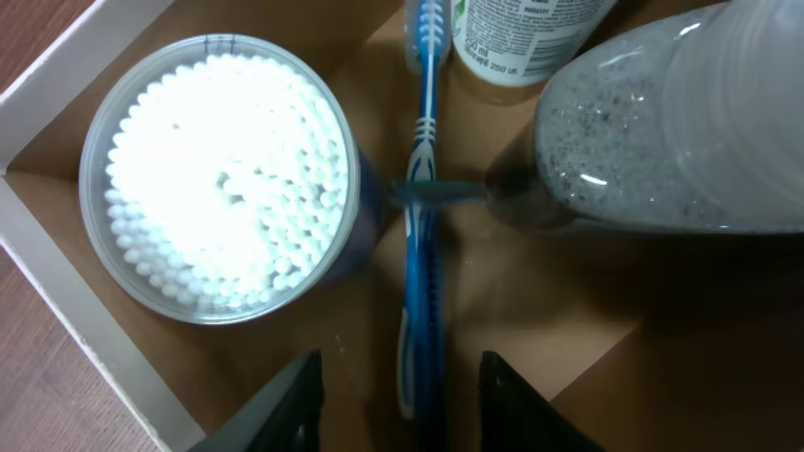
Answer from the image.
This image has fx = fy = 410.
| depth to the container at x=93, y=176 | 12 centimeters |
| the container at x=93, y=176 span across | 8 centimeters |
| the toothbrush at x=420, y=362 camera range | 18 centimeters |
